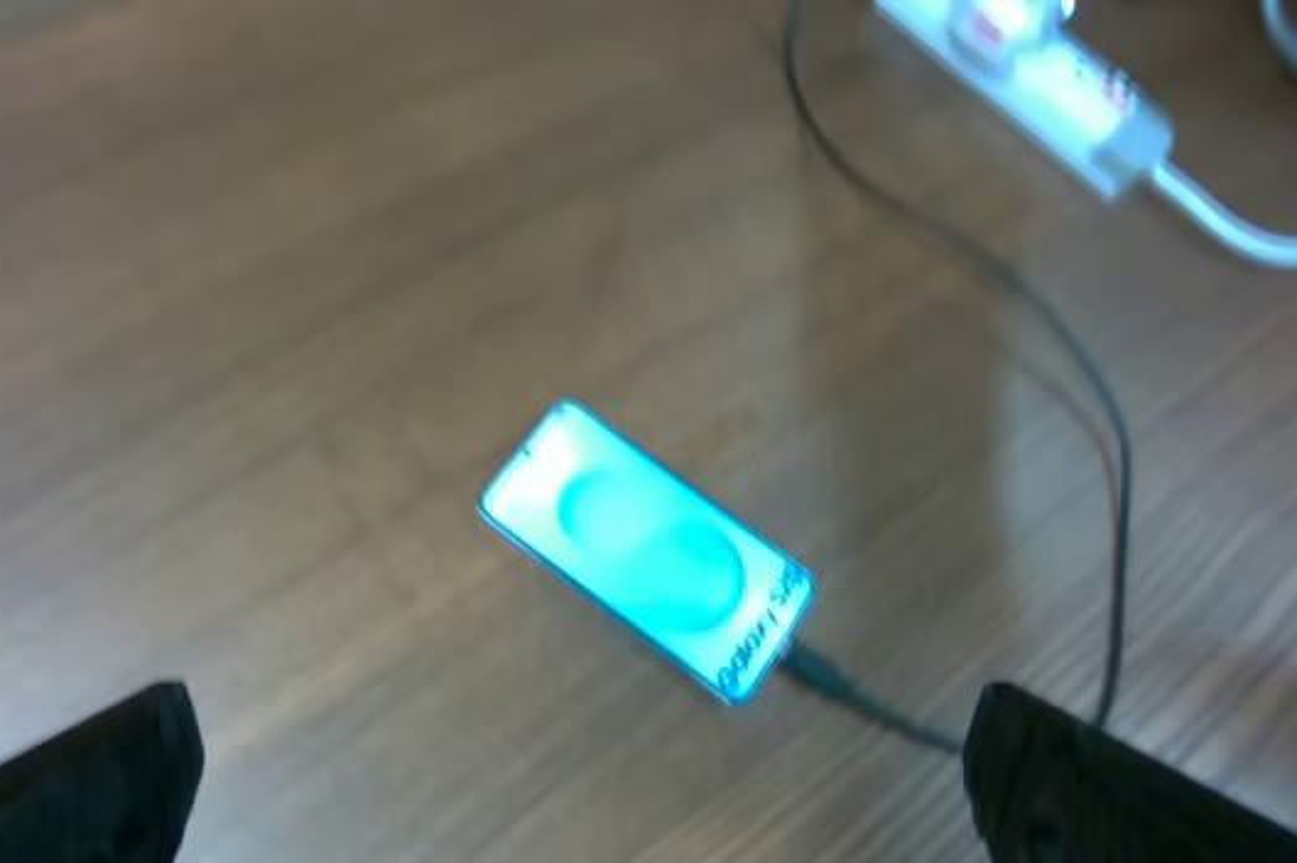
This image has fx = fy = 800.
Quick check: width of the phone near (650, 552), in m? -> 0.067 m.
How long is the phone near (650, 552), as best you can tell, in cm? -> 14.8 cm.
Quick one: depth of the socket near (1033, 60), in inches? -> 18.9 in.
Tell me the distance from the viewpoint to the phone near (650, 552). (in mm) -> 352 mm.
